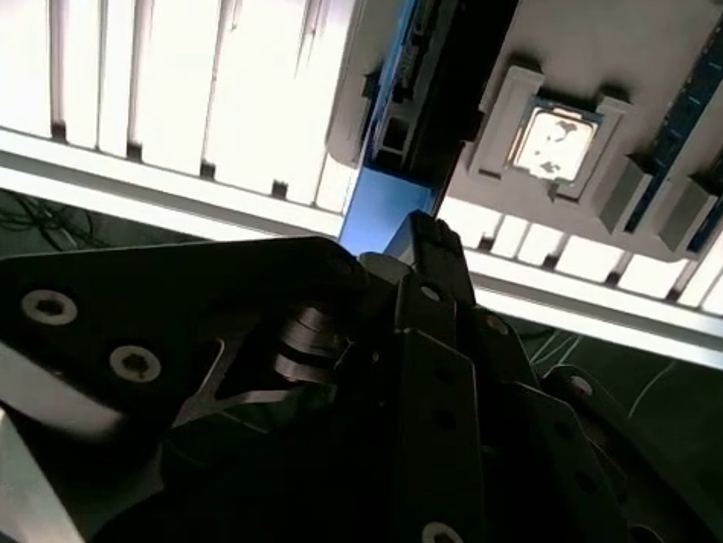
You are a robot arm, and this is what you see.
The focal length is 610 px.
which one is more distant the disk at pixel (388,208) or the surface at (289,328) disk at pixel (388,208)
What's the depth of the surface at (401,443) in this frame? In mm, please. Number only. 76
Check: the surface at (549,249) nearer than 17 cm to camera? No.
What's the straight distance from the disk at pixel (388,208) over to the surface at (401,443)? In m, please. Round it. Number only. 0.10
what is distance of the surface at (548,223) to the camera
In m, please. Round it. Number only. 0.33
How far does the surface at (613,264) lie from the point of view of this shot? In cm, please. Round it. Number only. 35
